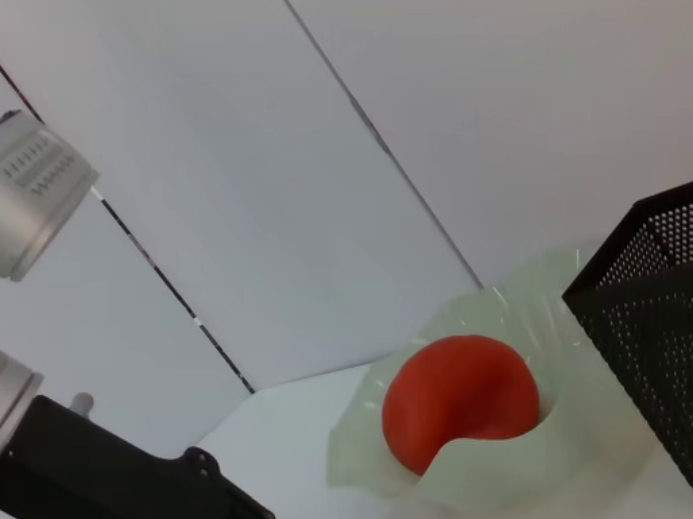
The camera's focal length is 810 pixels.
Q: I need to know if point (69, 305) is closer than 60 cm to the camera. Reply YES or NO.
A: NO
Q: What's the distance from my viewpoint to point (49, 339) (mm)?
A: Roughly 847 mm from the viewpoint.
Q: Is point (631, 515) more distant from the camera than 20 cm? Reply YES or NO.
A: YES
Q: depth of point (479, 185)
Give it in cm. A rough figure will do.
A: 58 cm, roughly.
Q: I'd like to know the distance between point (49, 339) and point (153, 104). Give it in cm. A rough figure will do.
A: About 27 cm.
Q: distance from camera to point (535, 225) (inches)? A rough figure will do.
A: 22 in, roughly.
